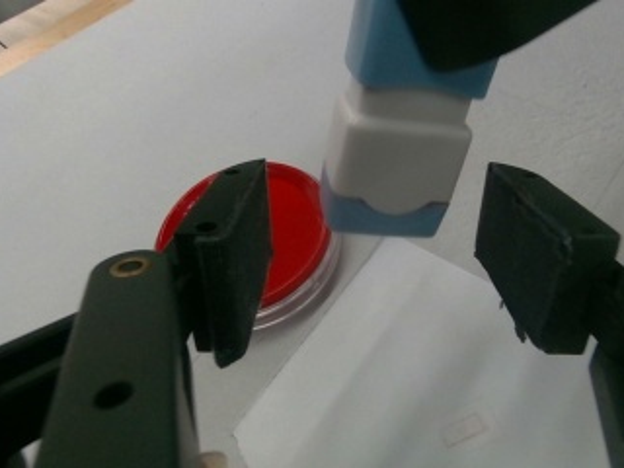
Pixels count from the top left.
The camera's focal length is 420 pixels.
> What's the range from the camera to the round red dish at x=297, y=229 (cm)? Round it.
Around 18 cm
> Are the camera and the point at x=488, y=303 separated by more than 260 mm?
No
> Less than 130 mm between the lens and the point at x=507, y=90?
No
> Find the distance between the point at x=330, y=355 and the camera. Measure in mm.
Around 156 mm
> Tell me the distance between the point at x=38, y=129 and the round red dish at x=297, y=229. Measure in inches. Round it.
Around 8 in
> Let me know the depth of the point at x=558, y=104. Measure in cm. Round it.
Around 21 cm
